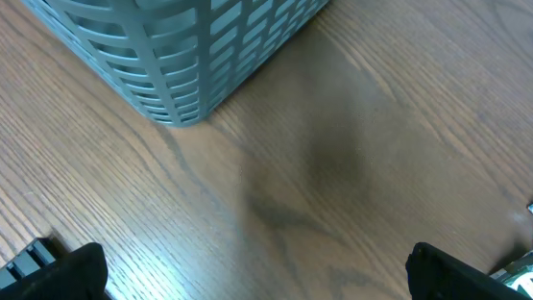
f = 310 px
Aligning the claw with the basket located at column 172, row 37 in the gripper's own frame takes 41 millimeters left and 55 millimeters up.
Depth-wise, along the approach, the basket located at column 172, row 37 lies in front of the fingers by 96 millimeters.
